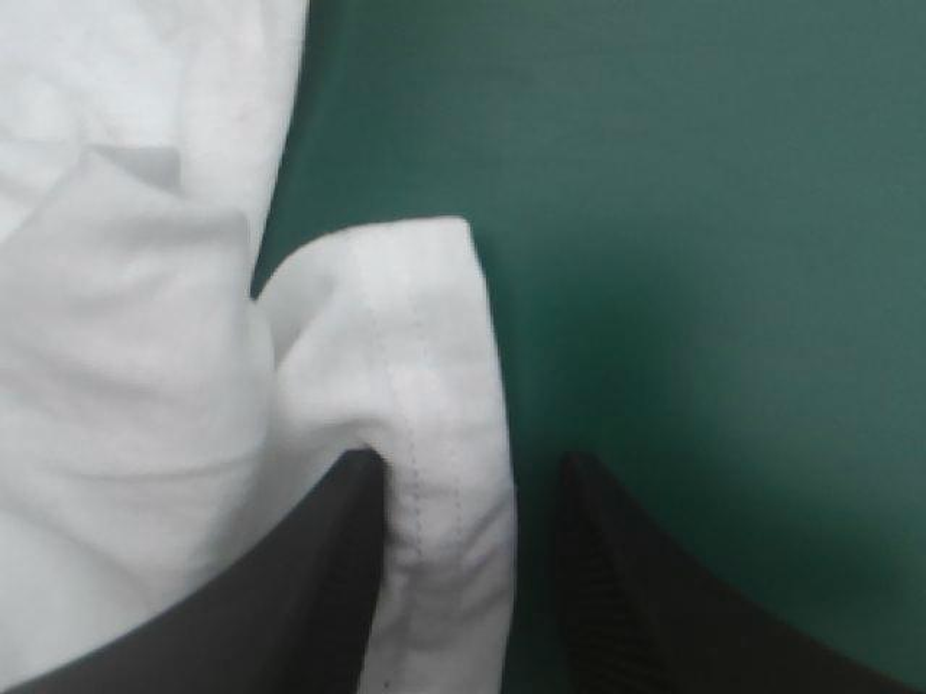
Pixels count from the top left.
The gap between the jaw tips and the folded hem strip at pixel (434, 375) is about 25 mm.
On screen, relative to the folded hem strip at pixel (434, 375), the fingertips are lower.
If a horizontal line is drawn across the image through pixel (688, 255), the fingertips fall below it.
